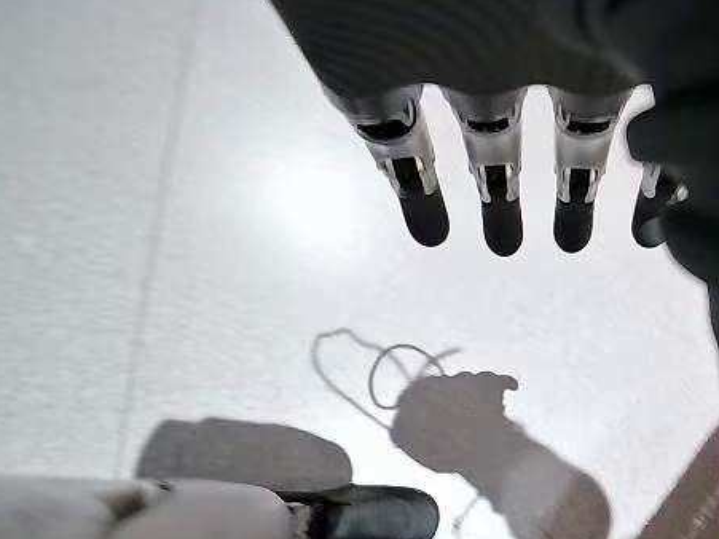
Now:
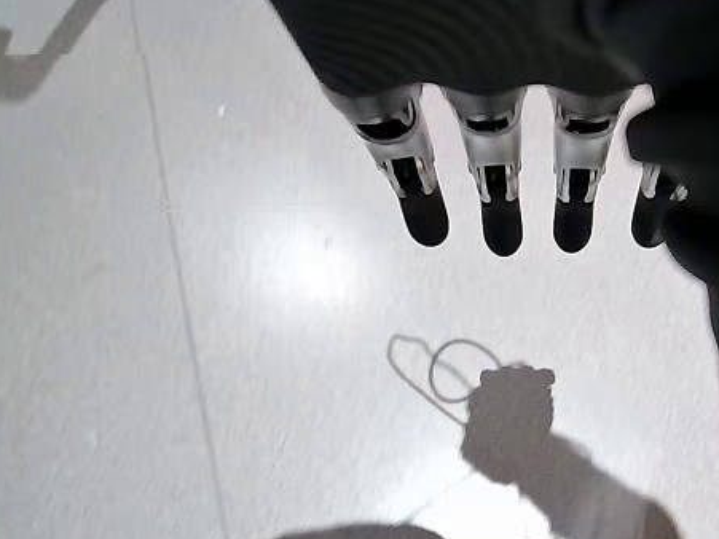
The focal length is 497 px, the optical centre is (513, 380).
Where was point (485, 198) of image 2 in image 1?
on the gripper
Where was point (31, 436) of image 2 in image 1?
out of view
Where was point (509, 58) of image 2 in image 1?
on the gripper
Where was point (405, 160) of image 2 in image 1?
on the gripper
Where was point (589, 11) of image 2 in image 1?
on the gripper
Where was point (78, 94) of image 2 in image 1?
out of view
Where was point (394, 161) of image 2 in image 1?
on the gripper
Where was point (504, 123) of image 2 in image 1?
on the gripper
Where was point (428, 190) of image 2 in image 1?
on the gripper
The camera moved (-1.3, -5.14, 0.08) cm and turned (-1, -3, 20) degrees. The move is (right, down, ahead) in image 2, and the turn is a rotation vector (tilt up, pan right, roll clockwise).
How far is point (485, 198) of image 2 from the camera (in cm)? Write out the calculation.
Same point in image 1: it moves with the camera, so can't triangulate
Estimated depth ≈ 17.2 cm
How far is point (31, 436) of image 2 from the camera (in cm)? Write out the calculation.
Same point in image 1: out of view, so can't triangulate
Estimated depth ≈ 51.6 cm
